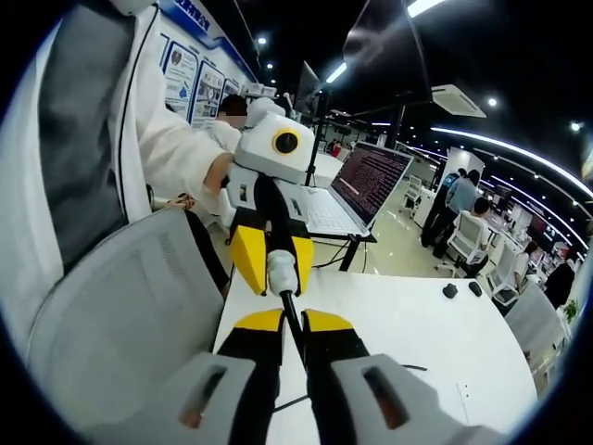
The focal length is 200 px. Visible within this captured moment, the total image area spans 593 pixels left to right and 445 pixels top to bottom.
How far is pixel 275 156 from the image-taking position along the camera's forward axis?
0.186 metres

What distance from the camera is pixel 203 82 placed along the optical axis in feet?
5.862

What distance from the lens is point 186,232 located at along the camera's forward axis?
312mm

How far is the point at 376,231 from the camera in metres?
2.999

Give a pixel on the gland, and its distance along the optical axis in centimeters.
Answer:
(281, 268), 12.7 centimeters

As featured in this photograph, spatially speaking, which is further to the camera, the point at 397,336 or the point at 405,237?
the point at 405,237

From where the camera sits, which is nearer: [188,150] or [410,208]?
[188,150]

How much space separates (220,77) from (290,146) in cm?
309.4

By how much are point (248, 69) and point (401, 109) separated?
387.5cm

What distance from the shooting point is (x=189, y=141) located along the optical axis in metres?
0.250

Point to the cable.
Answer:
[291, 320]

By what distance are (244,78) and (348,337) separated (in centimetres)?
432.3

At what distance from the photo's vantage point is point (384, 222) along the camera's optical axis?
3472 millimetres

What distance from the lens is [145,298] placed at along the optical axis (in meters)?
0.200

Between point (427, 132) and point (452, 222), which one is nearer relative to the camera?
point (452, 222)

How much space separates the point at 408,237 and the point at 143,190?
3631 millimetres

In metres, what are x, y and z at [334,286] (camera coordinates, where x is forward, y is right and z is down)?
(0.524, 0.106, 0.178)

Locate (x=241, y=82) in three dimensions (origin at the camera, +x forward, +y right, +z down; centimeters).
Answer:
(295.9, -107.1, -275.9)

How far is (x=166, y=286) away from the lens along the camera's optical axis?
0.243 metres
